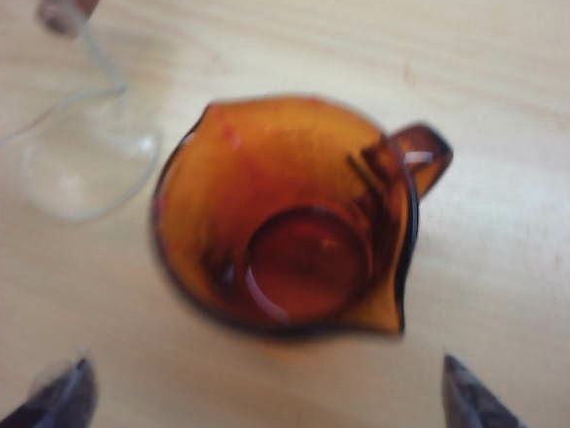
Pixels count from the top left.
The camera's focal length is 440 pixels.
The image puts the amber translucent measuring cup at a depth of 6.1 inches.
Measured left/right from the fingertips, the amber translucent measuring cup sits 0.4 inches right.
